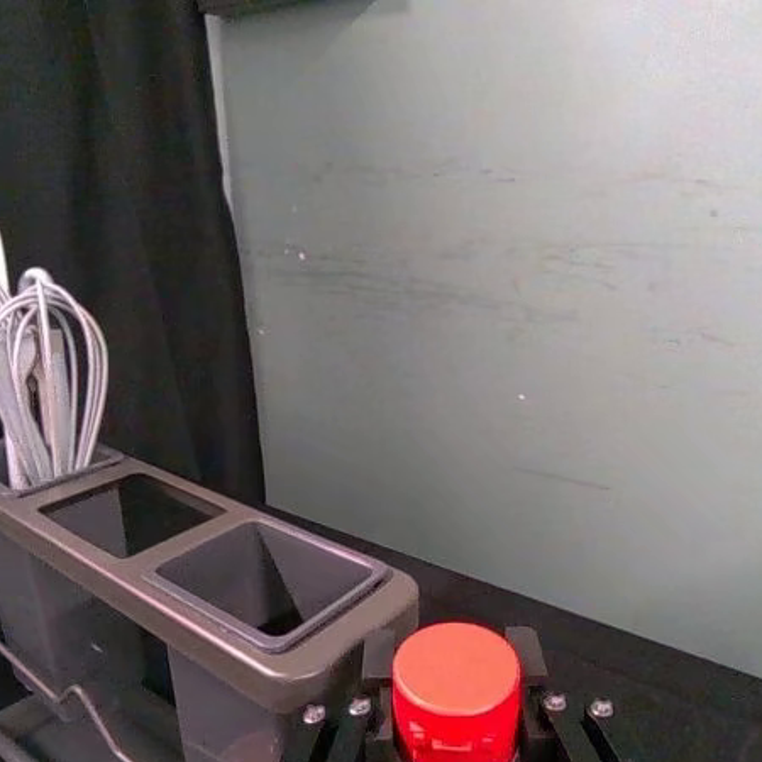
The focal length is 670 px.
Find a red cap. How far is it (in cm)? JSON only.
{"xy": [452, 669], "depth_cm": 13.5}
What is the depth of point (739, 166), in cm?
57.5
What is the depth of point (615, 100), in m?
0.614
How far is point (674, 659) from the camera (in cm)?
40.9
